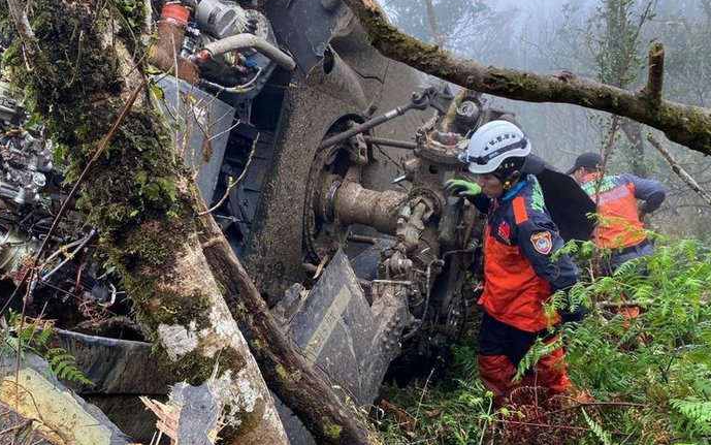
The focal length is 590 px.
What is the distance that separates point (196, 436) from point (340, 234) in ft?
11.6

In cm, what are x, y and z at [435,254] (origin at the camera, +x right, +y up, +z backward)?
(63, -25, -471)

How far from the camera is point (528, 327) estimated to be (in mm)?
4077

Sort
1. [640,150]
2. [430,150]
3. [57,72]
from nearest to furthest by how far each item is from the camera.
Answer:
[57,72], [430,150], [640,150]

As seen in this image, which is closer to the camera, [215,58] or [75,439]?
[75,439]

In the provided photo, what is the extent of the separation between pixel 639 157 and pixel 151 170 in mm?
8649

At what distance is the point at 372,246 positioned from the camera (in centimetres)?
600

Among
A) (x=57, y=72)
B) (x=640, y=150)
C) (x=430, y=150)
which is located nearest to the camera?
(x=57, y=72)

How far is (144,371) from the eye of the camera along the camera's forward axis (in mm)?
3295

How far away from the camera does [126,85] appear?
236 cm

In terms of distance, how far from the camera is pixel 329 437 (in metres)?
2.70

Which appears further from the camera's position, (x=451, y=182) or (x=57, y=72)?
(x=451, y=182)

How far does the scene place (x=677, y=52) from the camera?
1536 centimetres

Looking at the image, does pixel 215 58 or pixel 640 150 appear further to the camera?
pixel 640 150

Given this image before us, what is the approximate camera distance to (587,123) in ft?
78.8

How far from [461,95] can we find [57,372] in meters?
3.70

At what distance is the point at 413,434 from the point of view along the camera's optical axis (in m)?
3.48

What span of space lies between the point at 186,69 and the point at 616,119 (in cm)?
266

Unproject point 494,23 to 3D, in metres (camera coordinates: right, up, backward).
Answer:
(10.17, 14.59, -43.09)

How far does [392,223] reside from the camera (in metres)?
4.91

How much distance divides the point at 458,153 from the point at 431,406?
1.88m

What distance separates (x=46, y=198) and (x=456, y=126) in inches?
126

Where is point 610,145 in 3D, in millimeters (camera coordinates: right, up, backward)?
(1450, 444, -3421)
